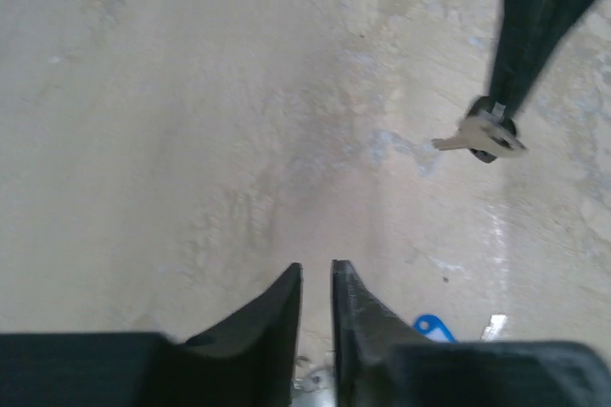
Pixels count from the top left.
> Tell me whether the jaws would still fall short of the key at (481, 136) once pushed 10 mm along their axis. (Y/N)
Y
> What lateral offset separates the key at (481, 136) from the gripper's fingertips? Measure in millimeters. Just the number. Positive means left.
-58
